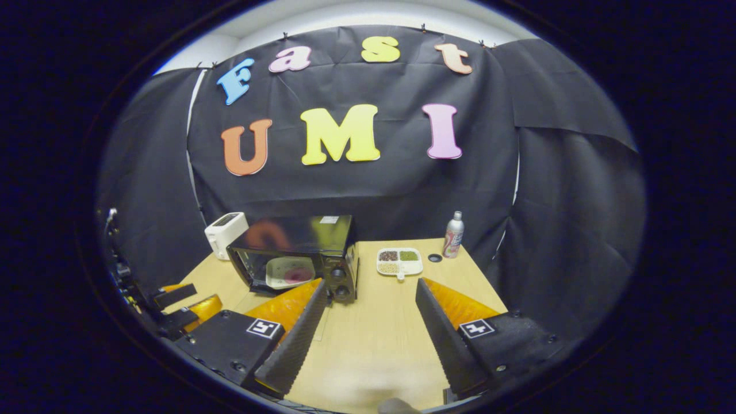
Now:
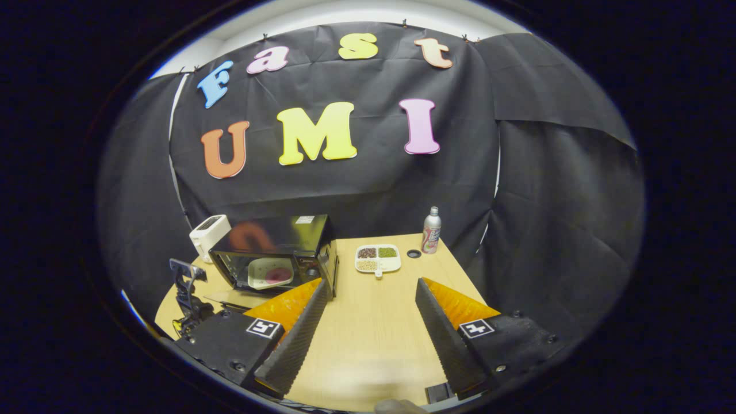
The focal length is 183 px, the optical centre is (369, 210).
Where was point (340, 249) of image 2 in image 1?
[361, 251]
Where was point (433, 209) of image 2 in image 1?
[456, 213]
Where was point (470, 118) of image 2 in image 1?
[490, 124]
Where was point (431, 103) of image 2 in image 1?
[453, 109]
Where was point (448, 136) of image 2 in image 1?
[469, 142]
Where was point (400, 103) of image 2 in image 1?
[423, 108]
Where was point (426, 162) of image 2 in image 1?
[448, 167]
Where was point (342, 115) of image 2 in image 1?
[366, 118]
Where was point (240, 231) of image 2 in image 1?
[258, 229]
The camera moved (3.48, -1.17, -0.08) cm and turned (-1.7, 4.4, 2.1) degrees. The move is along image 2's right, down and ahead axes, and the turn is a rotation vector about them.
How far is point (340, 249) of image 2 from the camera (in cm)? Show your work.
In image 1: (361, 251)
Lens distortion: small
Corrected for the turn = (361, 251) rotated by (1.7, -4.4, -2.1) degrees = (348, 246)
Parallax in x = 348 - 340 = 8 px, too small to triangulate
Depth ≈ 71.5 cm
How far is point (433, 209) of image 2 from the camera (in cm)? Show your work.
In image 1: (456, 213)
Lens distortion: small
Corrected for the turn = (456, 213) rotated by (1.7, -4.4, -2.1) degrees = (439, 205)
Parallax in x = 439 - 433 = 6 px, too small to triangulate
Depth ≈ 61.7 cm
